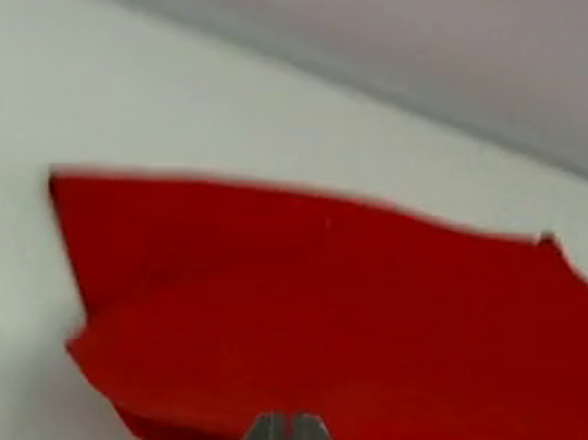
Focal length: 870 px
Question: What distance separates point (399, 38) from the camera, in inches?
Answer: About 26.8 inches from the camera.

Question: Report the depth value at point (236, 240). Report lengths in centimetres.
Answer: The depth is 52.2 centimetres.

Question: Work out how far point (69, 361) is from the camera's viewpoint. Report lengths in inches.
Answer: It's roughly 17.0 inches from the lens.

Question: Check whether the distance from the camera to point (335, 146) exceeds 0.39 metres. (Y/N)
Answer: Y.

